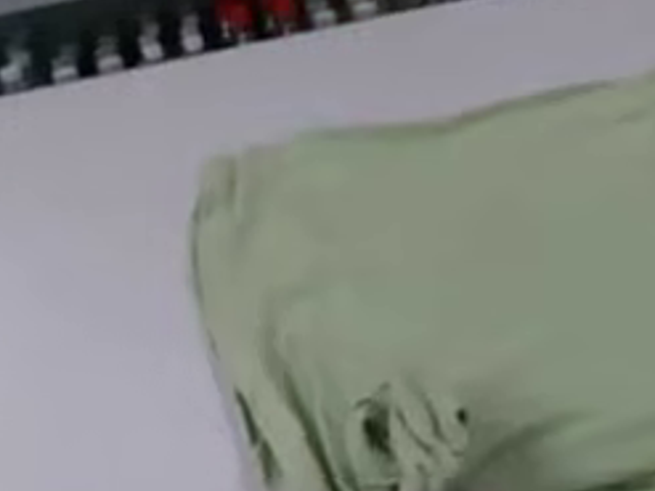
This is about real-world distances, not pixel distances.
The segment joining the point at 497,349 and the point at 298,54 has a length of 377 millimeters.
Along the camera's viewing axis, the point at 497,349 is 310 millimeters out.
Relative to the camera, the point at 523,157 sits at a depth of 425 millimeters.
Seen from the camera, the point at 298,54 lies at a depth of 635 millimeters.
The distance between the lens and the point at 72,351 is 372 millimeters.
